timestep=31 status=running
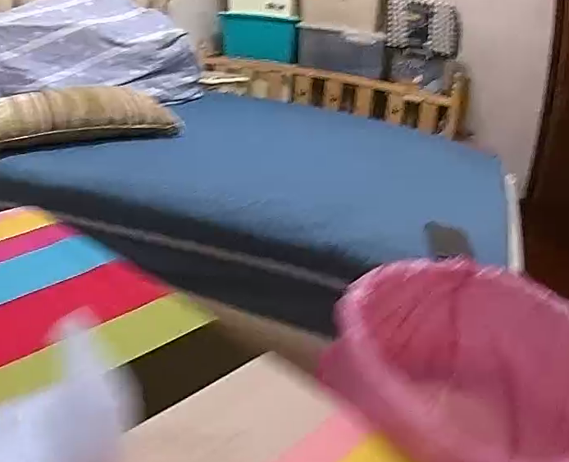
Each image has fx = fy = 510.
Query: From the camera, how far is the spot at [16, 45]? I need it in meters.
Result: Close to 1.47 metres.
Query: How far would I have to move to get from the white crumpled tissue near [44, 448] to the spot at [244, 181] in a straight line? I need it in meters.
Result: Close to 0.92 metres.
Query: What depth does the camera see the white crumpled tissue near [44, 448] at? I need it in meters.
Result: Roughly 0.16 metres.
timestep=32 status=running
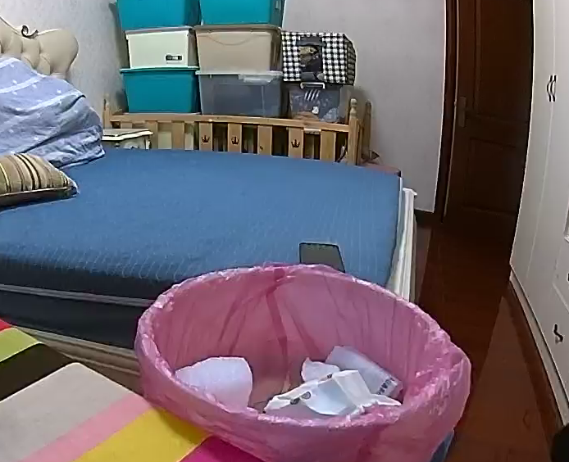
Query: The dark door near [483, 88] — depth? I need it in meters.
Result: It's 3.48 metres away.
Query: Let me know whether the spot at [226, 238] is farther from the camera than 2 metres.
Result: no
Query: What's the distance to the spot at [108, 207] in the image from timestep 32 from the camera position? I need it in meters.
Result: 1.28 metres or so.
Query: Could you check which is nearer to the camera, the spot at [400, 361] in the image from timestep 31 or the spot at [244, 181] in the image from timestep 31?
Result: That's the spot at [400, 361] in the image from timestep 31.
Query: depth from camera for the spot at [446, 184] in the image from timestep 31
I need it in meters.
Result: The depth is 1.34 metres.
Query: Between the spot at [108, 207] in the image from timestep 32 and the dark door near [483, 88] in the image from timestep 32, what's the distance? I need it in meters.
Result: Approximately 3.12 metres.
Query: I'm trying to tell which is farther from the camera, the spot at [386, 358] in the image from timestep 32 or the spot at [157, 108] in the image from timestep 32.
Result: Probably the spot at [157, 108] in the image from timestep 32.
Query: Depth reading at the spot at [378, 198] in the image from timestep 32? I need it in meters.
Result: 1.65 metres from the camera.
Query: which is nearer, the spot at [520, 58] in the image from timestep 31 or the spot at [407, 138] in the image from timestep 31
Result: The spot at [407, 138] in the image from timestep 31, I think.
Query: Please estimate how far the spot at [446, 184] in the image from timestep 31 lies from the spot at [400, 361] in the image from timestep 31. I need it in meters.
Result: About 1.00 metres, straight-line.
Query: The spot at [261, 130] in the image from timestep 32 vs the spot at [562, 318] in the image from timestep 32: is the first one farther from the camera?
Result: yes
